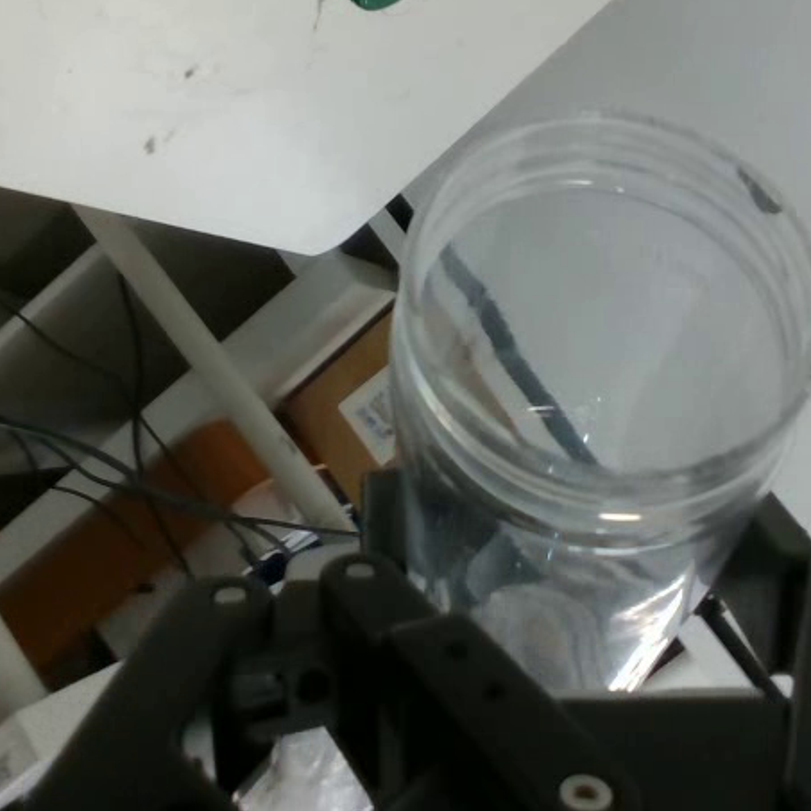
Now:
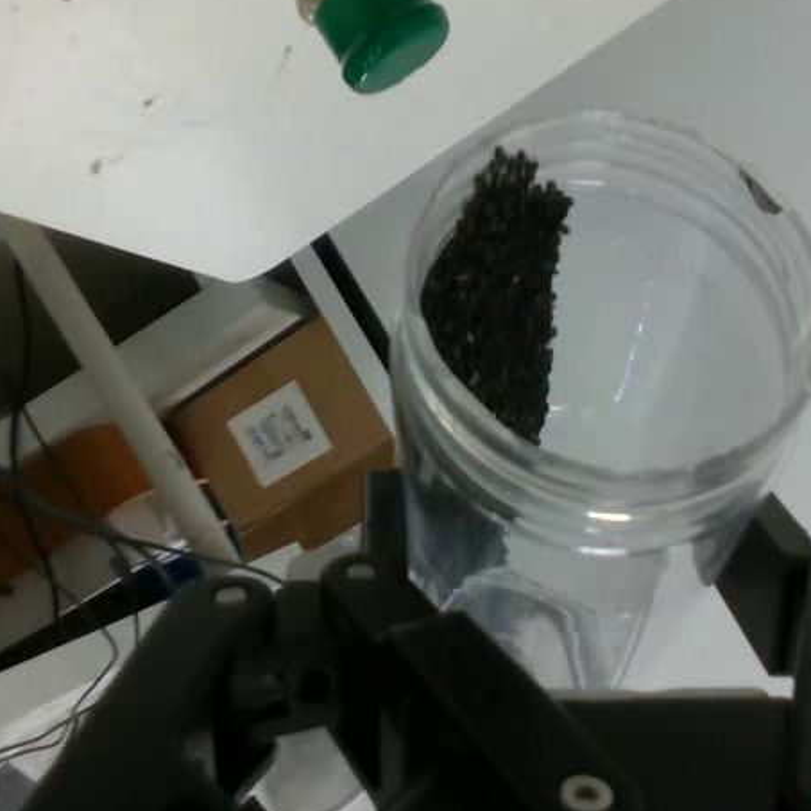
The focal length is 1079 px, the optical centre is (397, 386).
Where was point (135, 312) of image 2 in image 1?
[235, 308]
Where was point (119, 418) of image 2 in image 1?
[231, 412]
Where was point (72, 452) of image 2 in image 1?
[192, 450]
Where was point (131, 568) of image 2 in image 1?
[260, 556]
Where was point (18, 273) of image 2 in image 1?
[122, 283]
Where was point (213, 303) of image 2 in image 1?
[308, 289]
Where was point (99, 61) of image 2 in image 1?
[131, 35]
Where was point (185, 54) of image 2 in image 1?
[216, 18]
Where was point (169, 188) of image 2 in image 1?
[227, 162]
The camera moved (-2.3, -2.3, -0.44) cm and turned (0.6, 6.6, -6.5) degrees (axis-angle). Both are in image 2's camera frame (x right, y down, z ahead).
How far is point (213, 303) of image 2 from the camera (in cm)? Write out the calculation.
Match in image 1: (308, 289)
Lens distortion: small
With the camera's turn undone = (308, 289) rotated by (-0.6, -6.6, 6.5) degrees = (193, 282)
Disparity in y = 282 - 303 = -21 px
Pixels from centre = 282 - 386 = -104 px
Depth = (focal length * move down - pixels from centre * move ahead) / disparity = (1079 * (-2.3) - (-104) * (-0.44)) / (-21) = (-2481.7 - 45.76) / (-21) = -2527.46 / (-21) = 120.4 cm
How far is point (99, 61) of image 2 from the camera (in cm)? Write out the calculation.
Match in image 1: (131, 35)
Lens distortion: small
With the camera's turn undone = (131, 35) rotated by (-0.6, -6.6, 6.5) degrees = (39, 0)
Disparity in y = 0 - 61 = -61 px
Pixels from centre = 0 - 386 = -386 px
Depth = (focal length * move down - pixels from centre * move ahead) / disparity = (1079 * (-2.3) - (-386) * (-0.44)) / (-61) = (-2481.7 - 169.84) / (-61) = -2651.54 / (-61) = 43.5 cm
